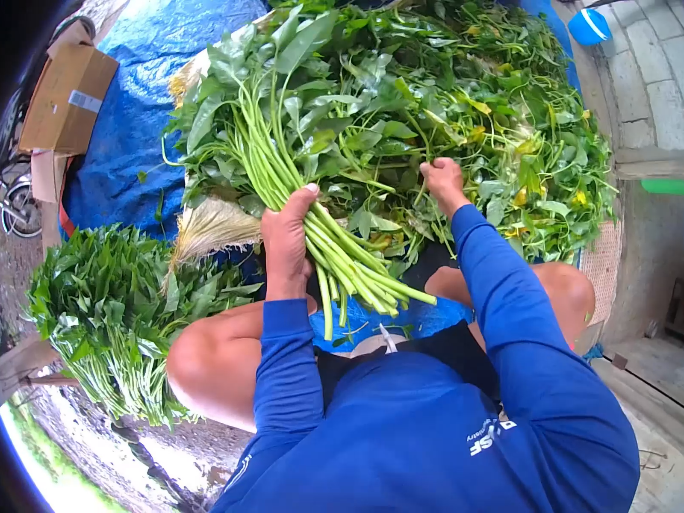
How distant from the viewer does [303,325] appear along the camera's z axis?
345 millimetres

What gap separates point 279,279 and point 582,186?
748mm

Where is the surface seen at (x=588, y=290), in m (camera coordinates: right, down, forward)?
(0.375, 0.051, 0.269)

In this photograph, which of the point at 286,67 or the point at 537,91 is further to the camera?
the point at 537,91

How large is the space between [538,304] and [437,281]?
0.331 metres

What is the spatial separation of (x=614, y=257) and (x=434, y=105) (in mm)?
1102

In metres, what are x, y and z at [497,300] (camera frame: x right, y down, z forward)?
(0.211, 0.060, 0.312)

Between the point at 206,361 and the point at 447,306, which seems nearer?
the point at 206,361

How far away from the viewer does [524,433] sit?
0.465 feet

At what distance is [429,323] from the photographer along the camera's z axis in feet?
2.479

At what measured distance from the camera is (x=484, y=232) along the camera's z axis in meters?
0.379

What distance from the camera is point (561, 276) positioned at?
1.003 ft

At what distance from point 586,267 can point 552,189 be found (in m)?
0.514

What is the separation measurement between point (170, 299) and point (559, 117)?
1047 millimetres

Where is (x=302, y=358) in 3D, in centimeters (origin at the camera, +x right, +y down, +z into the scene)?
(-5.6, 13.5, 33.4)

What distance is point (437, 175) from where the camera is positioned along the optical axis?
0.476 m

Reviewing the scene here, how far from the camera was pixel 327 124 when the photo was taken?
38.4 cm

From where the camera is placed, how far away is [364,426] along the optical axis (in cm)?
25.3

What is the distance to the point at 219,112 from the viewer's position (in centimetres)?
38.2

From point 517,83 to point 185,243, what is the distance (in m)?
0.948

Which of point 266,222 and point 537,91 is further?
point 537,91
